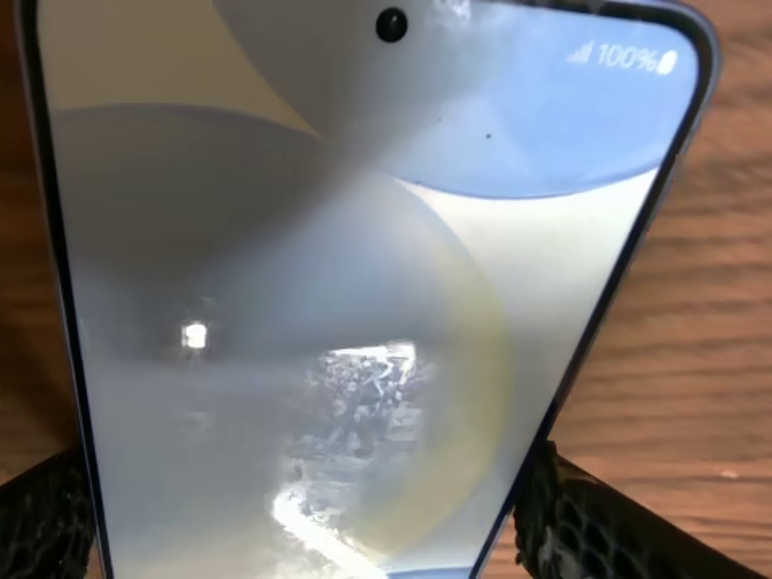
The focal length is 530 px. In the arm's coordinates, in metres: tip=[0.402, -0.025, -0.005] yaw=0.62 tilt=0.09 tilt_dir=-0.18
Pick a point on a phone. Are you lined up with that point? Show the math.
Phone: at (356, 176)
Spot straight below the gripper: (311, 475)
Error right in the picture ≈ 0.005 m
Error up in the picture ≈ 0.057 m
Picture right, in the arm's axes = (cos(yaw), sin(yaw)) = (cos(0.62), sin(0.62)) = (0.814, 0.581)
Picture up, in the arm's axes = (-sin(yaw), cos(yaw)) = (-0.581, 0.814)
Move = error right × picture right + error up × picture up = 0.005 × (0.814, 0.581) + 0.057 × (-0.581, 0.814) = (-0.029, 0.049) m
New position = tip + move = (0.402, -0.025) + (-0.029, 0.049) = (0.373, 0.024) m
Length of the move = √((-0.029)² + 0.049²) = 0.057 m
Lined up (within 0.02 m)? 0.057 ≥ 0.02, so no
